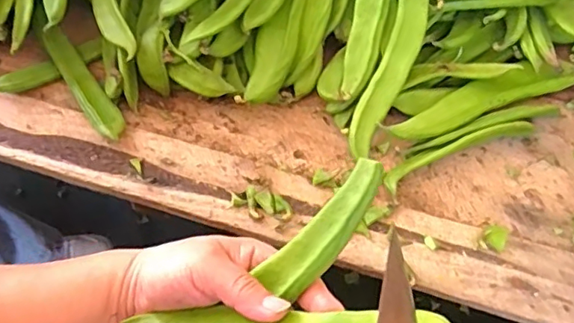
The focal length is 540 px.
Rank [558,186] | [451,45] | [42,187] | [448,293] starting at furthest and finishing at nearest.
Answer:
1. [42,187]
2. [451,45]
3. [558,186]
4. [448,293]

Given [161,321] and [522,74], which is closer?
[161,321]

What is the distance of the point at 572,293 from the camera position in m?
0.440

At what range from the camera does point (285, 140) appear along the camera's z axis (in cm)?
53.4

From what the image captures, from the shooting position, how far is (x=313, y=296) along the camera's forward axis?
328mm

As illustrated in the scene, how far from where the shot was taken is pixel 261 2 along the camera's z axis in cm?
55.2

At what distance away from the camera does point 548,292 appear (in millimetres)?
439

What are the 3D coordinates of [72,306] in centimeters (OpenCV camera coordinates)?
(-12.7, 8.6, 33.7)

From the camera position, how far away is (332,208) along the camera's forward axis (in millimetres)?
319

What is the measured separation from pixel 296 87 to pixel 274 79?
0.029 metres

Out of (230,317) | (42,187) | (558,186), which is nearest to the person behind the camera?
(230,317)

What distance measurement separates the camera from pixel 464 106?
0.534m

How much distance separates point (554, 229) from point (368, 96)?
0.685 feet

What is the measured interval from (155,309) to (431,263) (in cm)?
22.8

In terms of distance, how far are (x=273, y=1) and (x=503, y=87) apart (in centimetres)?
25.6

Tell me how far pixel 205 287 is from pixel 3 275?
5.27 inches

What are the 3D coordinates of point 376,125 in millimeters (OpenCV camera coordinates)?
(86, -35, 517)

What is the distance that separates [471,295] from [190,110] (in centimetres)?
31.6

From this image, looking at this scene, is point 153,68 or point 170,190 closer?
point 170,190

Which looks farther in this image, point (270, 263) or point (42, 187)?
point (42, 187)

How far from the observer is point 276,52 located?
550mm

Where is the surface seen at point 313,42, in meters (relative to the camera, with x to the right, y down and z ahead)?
(0.028, -0.124, 0.559)

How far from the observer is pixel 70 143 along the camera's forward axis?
1.687ft
